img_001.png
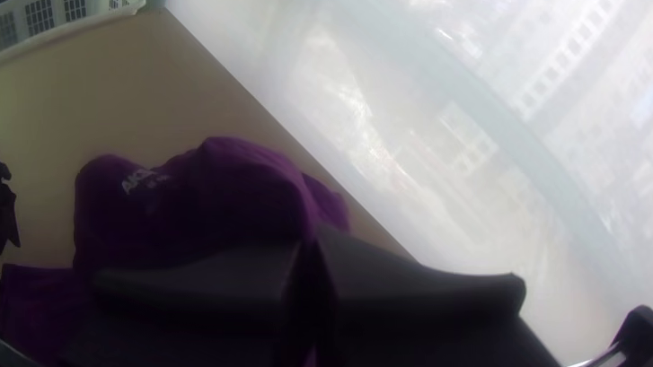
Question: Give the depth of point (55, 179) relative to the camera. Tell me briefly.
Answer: The depth is 32 cm.

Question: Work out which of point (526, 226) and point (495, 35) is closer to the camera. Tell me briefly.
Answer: It looks like point (495, 35) is nearer.

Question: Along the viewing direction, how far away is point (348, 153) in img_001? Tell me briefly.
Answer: Depth: 79 cm.

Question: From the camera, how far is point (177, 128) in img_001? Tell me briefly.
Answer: Approximately 45 cm.

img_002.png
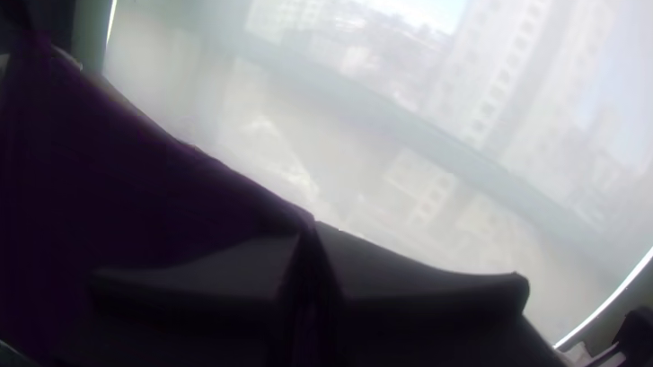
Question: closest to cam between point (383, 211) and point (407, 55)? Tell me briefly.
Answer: It looks like point (407, 55) is nearer.

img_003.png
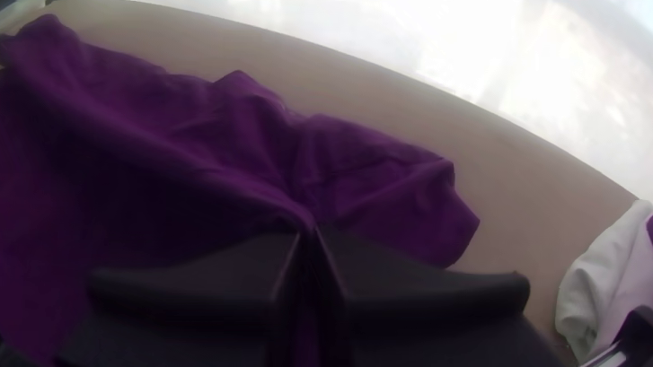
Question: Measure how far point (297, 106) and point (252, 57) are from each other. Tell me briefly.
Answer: ~9 cm

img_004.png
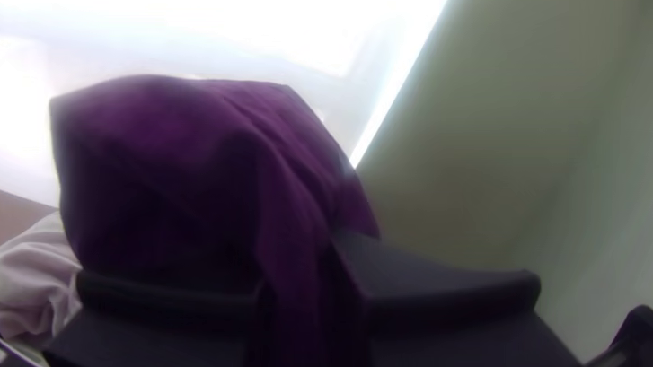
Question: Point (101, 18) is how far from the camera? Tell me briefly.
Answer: That's 34 cm.

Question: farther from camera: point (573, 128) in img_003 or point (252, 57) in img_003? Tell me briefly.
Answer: It's point (573, 128) in img_003.

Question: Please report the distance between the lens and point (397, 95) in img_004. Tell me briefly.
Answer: Roughly 56 cm from the viewpoint.

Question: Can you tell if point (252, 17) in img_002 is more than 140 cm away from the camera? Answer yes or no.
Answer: no

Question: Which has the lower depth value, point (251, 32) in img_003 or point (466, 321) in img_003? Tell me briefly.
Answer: Point (466, 321) in img_003, it seems.

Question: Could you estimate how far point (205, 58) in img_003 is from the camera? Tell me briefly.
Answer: About 28 cm from the camera.

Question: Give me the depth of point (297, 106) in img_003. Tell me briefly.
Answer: It's 25 cm away.

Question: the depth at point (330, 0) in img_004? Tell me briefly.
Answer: It's about 42 cm away.

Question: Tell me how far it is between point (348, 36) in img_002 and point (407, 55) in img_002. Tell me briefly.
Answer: Just about 13 cm.

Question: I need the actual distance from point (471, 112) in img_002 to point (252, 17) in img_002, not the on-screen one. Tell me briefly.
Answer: Around 56 cm, point to point.

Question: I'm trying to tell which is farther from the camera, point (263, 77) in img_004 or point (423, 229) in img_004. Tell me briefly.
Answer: Probably point (423, 229) in img_004.

